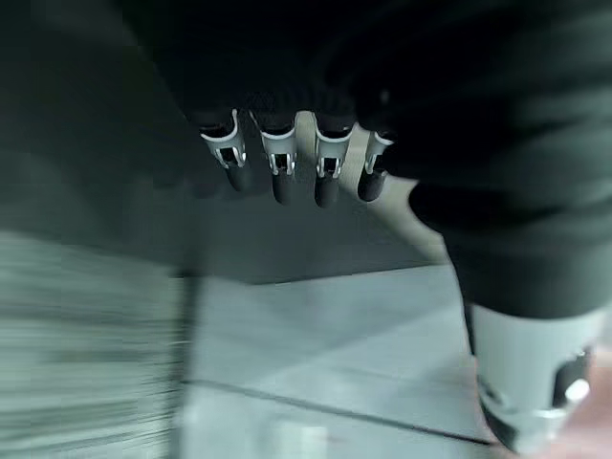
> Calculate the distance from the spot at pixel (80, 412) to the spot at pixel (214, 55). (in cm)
71.3 centimetres
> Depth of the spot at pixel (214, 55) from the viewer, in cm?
6.7 centimetres
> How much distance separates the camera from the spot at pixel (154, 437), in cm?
63.5 centimetres
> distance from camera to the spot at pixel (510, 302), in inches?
3.1 inches
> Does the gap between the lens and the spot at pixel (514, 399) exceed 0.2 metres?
no
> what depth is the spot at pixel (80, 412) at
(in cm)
54.4 centimetres
